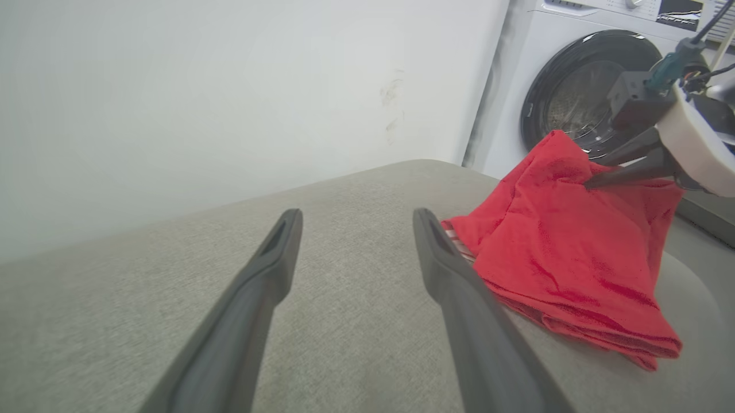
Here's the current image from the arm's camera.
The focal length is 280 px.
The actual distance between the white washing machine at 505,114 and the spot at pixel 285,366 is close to 114.7 centimetres.
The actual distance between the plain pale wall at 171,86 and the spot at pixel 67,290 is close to 32.9 centimetres.
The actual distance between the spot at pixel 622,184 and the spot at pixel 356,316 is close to 29.6 centimetres.
